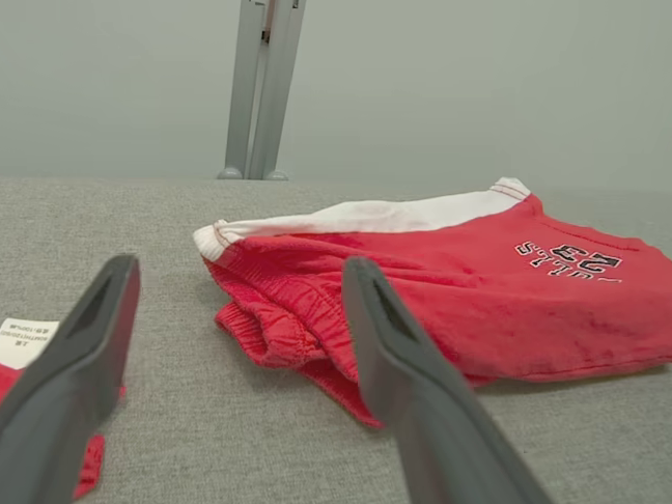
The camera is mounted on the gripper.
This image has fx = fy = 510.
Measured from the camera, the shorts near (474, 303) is 0.248 m away.
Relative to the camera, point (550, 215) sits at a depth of 0.491 m.
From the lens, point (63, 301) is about 0.244 m away.
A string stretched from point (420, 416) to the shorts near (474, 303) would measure 0.179 m.
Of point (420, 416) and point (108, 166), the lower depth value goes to point (420, 416).
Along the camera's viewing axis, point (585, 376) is 0.283 m out.
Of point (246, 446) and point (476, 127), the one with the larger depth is point (476, 127).
